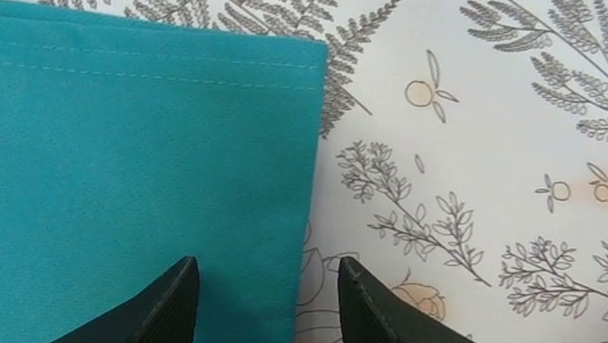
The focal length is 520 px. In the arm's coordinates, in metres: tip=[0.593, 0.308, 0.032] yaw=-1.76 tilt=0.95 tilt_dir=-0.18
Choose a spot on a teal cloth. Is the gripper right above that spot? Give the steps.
Teal cloth: at (41, 154)
Spot straight below the gripper: (267, 267)
Error right in the picture ~ -0.068 m
Error up in the picture ~ 0.034 m
Picture right, in the arm's axes = (cos(yaw), sin(yaw)) = (cos(-1.76), sin(-1.76)) = (-0.188, -0.982)
Picture up, in the arm's axes = (-sin(yaw), cos(yaw)) = (0.982, -0.188)
Move = error right * picture right + error up * picture up = -0.068 * (-0.188, -0.982) + 0.034 * (0.982, -0.188) = (0.046, 0.060) m
New position = tip + move = (0.593, 0.308) + (0.046, 0.060) = (0.639, 0.368) m
Length of the move = sqrt(0.046**2 + 0.060**2) = 0.076 m
Lined up (within 0.02 m)? 0.076 >= 0.02, so no
